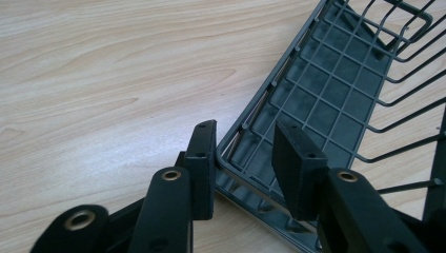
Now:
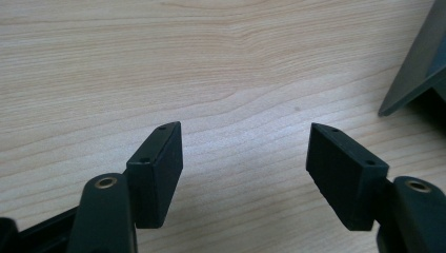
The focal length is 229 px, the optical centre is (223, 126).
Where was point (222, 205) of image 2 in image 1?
out of view
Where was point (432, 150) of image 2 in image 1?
out of view
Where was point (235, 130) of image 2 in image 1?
out of view
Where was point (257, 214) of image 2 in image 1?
out of view
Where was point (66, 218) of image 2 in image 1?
on the gripper
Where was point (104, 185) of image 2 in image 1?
on the gripper
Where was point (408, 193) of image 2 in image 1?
on the gripper
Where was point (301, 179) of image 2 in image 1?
out of view
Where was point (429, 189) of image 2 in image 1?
on the gripper
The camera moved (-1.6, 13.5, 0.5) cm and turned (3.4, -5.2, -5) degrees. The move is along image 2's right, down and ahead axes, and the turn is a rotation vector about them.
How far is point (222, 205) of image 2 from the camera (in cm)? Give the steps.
In image 1: out of view, so can't triangulate
Estimated depth ≈ 12.1 cm
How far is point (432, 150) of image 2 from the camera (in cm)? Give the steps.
In image 1: out of view, so can't triangulate
Estimated depth ≈ 14.4 cm
